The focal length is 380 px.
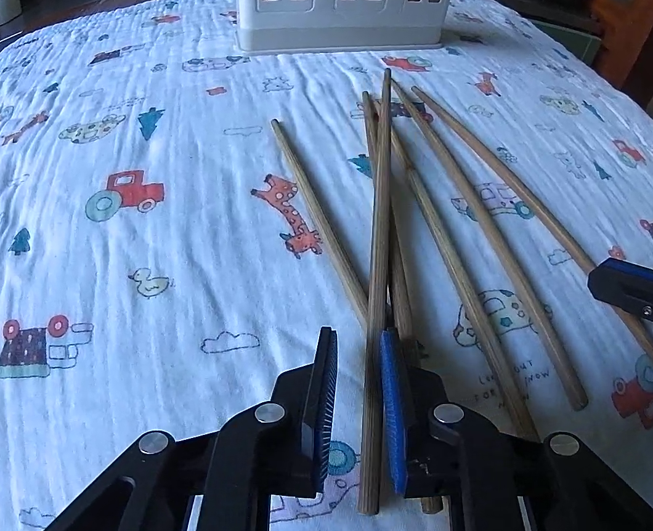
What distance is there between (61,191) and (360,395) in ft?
0.623

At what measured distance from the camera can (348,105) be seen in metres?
0.230

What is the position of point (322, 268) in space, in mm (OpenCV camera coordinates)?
(-2, 1, 160)

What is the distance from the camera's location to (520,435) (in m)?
0.121

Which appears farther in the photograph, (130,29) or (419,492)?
(130,29)

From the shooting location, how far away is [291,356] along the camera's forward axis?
138 millimetres

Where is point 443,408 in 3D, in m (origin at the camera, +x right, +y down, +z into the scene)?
(0.025, 0.032, 0.077)

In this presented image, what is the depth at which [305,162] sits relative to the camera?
0.642ft

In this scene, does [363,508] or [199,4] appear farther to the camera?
[199,4]

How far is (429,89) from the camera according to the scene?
0.251 m

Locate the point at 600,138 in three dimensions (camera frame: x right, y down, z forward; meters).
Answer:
(0.231, -0.106, 0.249)

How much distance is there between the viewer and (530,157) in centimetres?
21.8

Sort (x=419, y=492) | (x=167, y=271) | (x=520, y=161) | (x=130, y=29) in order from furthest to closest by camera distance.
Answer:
(x=130, y=29), (x=520, y=161), (x=167, y=271), (x=419, y=492)

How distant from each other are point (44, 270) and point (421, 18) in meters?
0.338

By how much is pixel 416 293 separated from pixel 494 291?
0.037 m

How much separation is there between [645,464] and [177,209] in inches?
9.96

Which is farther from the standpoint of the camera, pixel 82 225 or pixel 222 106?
pixel 222 106

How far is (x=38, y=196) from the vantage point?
0.172 metres

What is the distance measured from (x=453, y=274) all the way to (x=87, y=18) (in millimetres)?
525

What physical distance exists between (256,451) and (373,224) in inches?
4.88

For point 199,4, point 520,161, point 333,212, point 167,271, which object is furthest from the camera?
point 199,4

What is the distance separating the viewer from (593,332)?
147mm

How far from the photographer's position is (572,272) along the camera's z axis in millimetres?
167
